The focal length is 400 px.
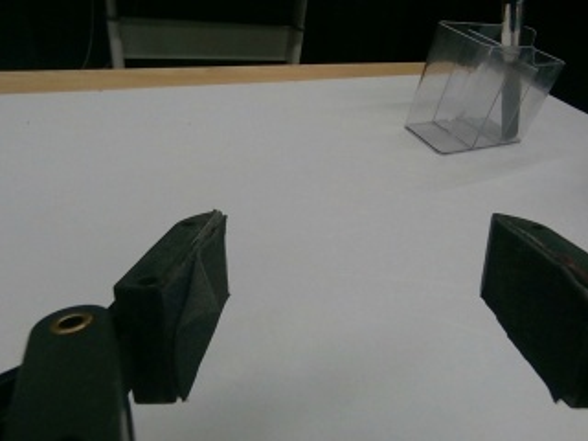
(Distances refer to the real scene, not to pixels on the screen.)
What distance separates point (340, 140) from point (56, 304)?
0.26 metres

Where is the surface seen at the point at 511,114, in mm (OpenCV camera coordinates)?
(213, -103, 376)

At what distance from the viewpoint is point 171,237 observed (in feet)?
0.28

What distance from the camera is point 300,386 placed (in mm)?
179

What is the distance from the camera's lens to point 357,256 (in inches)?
9.82

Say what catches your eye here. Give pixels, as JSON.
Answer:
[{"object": "clear plastic organizer", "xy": [482, 87]}]

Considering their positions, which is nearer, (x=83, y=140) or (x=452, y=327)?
(x=452, y=327)

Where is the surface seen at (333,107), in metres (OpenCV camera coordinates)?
(0.042, -0.119, 0.418)

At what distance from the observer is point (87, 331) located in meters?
0.07

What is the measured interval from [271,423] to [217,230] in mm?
110

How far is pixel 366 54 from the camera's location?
5.948ft

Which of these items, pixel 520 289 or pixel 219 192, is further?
pixel 219 192

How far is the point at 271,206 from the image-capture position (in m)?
0.28

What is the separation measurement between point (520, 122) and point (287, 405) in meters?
0.37

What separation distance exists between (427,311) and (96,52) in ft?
5.78

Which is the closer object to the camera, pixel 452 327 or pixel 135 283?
pixel 135 283

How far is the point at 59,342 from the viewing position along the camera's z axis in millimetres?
63

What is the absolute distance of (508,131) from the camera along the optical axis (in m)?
0.39
